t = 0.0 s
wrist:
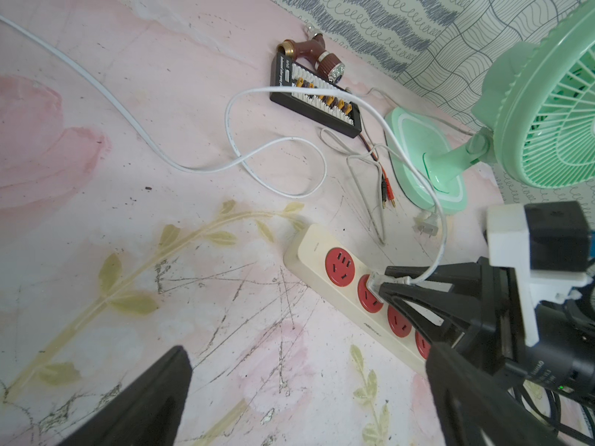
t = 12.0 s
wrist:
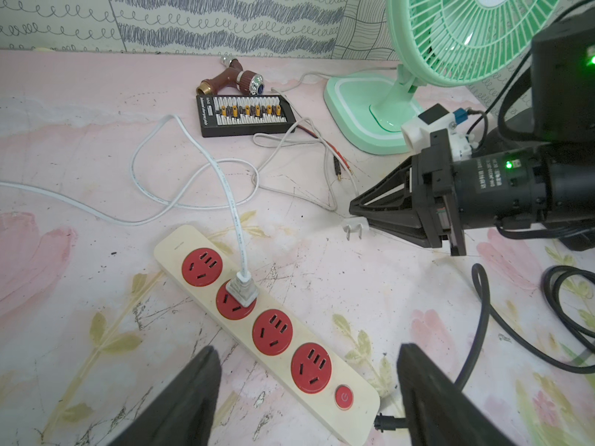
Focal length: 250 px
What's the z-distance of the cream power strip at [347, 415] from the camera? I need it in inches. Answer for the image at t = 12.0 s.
8.4
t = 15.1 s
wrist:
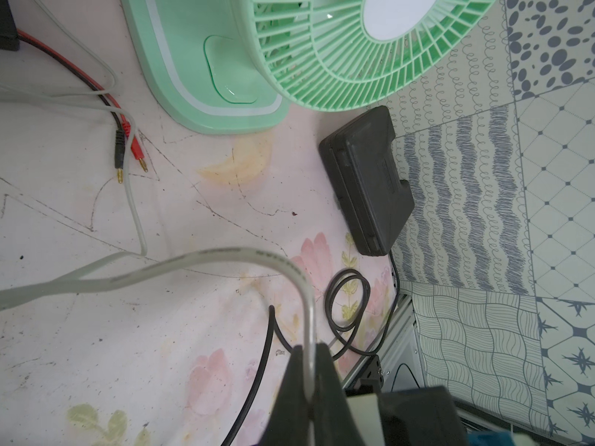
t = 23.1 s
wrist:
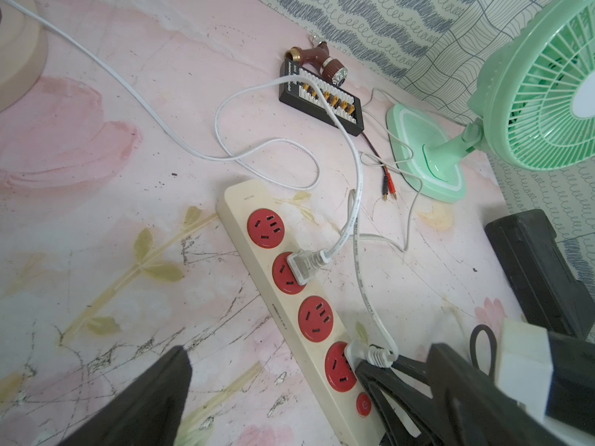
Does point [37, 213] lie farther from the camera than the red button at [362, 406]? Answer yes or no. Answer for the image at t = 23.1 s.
No
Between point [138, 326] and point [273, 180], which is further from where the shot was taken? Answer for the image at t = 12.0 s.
point [273, 180]
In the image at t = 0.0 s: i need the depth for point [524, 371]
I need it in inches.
6.3
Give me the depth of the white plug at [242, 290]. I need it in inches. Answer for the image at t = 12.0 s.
8.7
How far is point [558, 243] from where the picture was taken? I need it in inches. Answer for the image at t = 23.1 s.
23.2
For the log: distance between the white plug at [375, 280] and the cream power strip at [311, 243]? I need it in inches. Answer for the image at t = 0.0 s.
3.0
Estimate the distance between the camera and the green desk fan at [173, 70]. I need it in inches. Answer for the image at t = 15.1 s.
10.4
